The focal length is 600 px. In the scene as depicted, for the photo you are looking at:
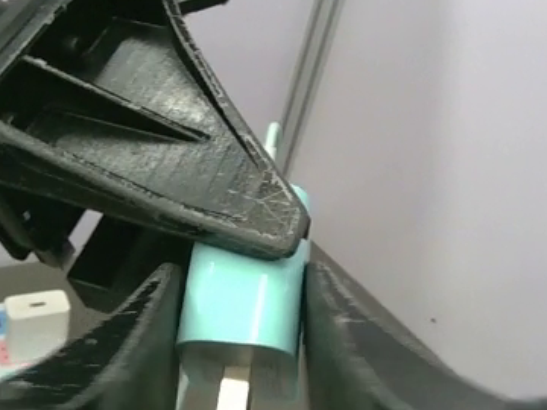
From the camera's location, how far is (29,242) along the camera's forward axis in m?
0.17

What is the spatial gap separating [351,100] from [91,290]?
713 millimetres

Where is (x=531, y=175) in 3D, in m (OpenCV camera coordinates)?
(0.281, -0.033, 0.655)

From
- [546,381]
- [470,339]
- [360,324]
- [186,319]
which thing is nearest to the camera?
[360,324]

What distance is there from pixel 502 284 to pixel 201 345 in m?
0.64

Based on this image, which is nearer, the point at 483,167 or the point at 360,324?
the point at 360,324

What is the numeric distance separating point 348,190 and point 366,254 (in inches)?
3.80

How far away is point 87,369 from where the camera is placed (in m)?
0.08

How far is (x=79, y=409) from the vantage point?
64mm

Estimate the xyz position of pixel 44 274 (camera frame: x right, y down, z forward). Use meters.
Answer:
(-0.275, 0.083, 0.708)

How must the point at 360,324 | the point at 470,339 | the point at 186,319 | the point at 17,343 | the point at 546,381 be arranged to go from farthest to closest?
the point at 470,339, the point at 546,381, the point at 17,343, the point at 186,319, the point at 360,324

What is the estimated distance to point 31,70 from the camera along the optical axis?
0.14m

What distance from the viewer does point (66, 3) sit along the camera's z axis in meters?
0.15

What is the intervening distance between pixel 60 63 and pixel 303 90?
0.76 m

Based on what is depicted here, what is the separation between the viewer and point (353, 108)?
853mm

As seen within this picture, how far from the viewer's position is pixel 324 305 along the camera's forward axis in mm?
114

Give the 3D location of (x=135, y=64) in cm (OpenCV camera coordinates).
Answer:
(-3.7, -3.8, 15.8)

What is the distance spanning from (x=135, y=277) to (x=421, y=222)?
0.64 meters

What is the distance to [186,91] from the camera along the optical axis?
0.15 metres

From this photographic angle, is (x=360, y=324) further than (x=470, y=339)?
No

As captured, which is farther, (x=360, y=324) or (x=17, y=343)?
(x=17, y=343)

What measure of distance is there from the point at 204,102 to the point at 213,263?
0.04 metres

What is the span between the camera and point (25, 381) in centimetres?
7.8
